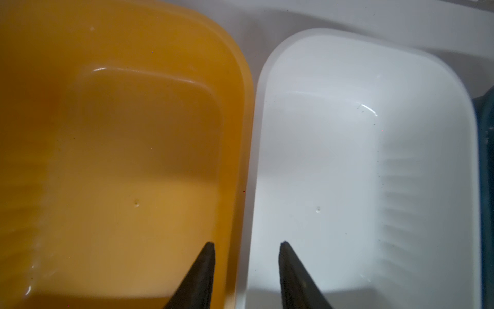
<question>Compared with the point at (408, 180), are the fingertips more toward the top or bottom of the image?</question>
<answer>Bottom</answer>
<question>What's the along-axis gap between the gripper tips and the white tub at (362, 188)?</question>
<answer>8.0cm</answer>
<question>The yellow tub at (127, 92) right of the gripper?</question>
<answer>No</answer>
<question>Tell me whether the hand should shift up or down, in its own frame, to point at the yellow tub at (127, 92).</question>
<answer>Up</answer>
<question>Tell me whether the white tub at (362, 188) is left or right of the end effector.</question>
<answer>Right</answer>
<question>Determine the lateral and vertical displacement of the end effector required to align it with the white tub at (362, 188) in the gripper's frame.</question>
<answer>12.1cm to the right / 2.4cm down</answer>
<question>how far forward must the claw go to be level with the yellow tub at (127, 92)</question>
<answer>9.8cm</answer>
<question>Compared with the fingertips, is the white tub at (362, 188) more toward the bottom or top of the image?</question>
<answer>Top</answer>
